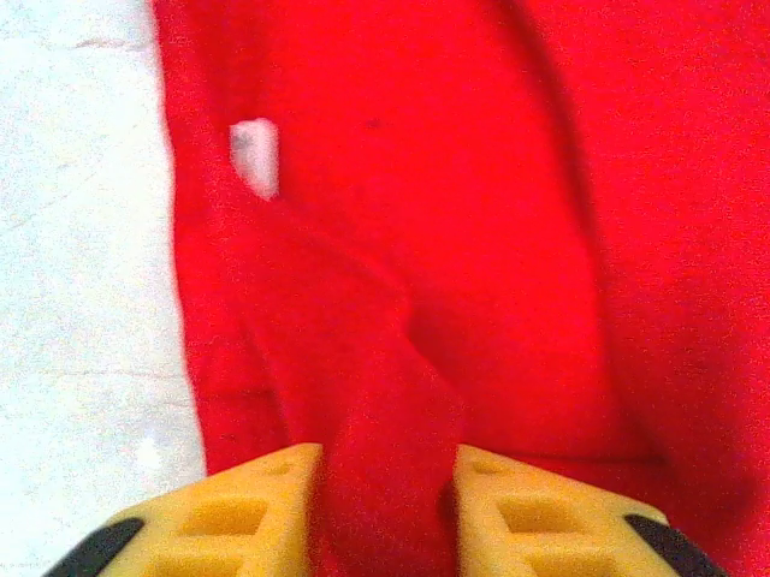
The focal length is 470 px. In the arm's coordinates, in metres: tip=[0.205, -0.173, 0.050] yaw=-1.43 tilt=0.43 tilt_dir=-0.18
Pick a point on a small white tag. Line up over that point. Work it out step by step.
Small white tag: at (256, 155)
Where the gripper would land: (382, 468)
Gap right in the image ≈ -0.027 m
Gap up in the image ≈ 0.067 m
Image right, in the arm's axes = (cos(yaw), sin(yaw)) = (cos(-1.43), sin(-1.43)) = (0.140, -0.990)
Image up, in the arm's axes = (-sin(yaw), cos(yaw)) = (0.990, 0.140)
Move = gap right · image right + gap up · image up = -0.027 · (0.140, -0.990) + 0.067 · (0.990, 0.140) = (0.063, 0.036) m
Target = tip + move = (0.205, -0.173) + (0.063, 0.036) = (0.268, -0.137) m
Length of the move = √(0.063² + 0.036²) = 0.073 m
Lined up already (within 0.02 m)? 0.073 ≥ 0.02, so no
